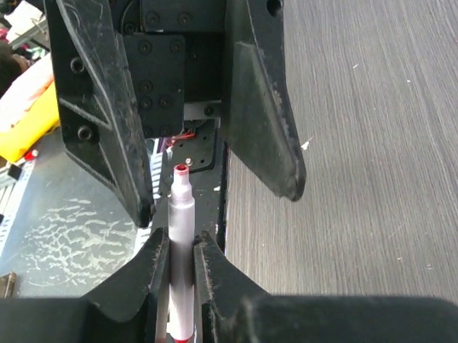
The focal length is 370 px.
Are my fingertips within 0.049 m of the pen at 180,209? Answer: Yes
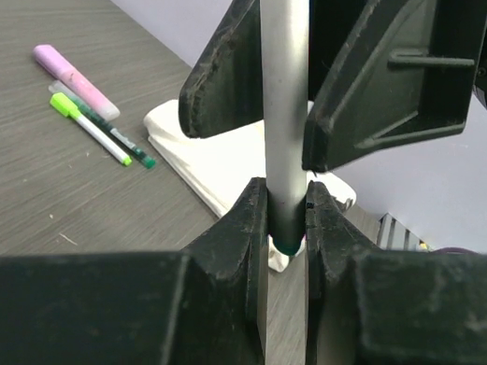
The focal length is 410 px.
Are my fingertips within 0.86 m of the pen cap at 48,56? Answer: Yes
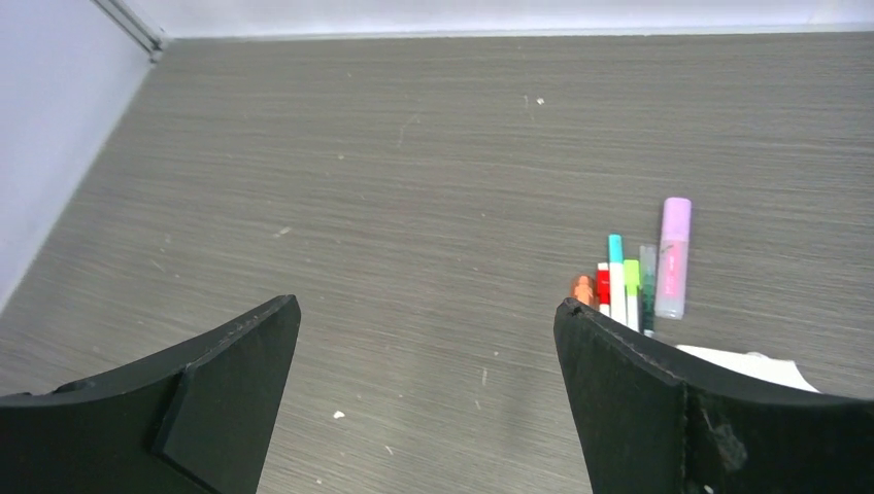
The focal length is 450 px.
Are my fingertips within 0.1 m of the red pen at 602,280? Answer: No
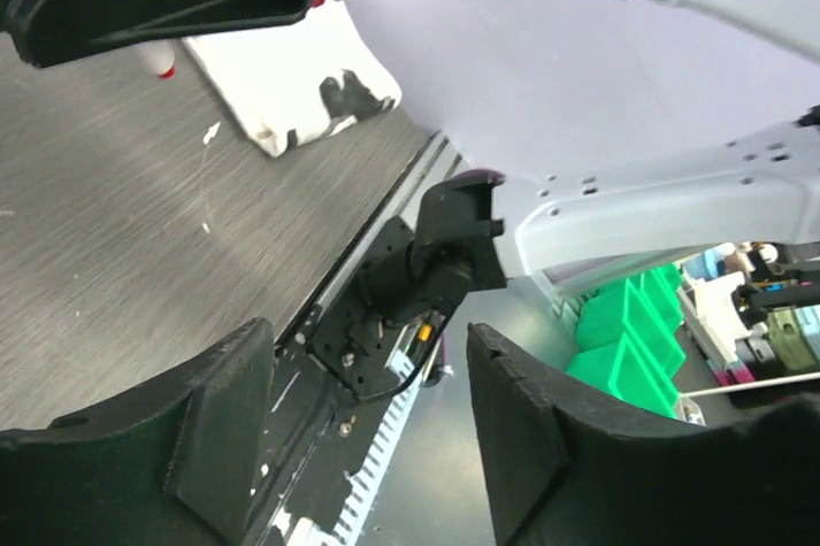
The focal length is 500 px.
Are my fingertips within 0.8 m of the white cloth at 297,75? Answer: Yes
